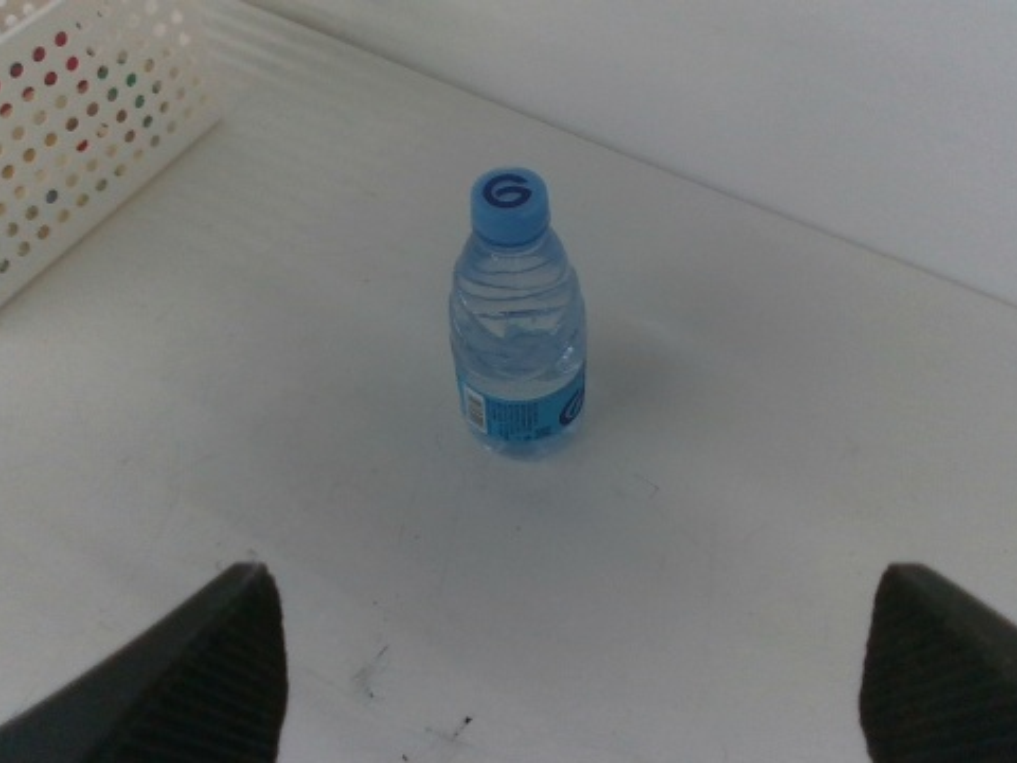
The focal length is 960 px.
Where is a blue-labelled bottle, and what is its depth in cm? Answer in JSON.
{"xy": [515, 304], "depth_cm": 40.4}
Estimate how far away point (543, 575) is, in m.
0.456
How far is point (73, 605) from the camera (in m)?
0.450
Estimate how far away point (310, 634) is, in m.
0.439
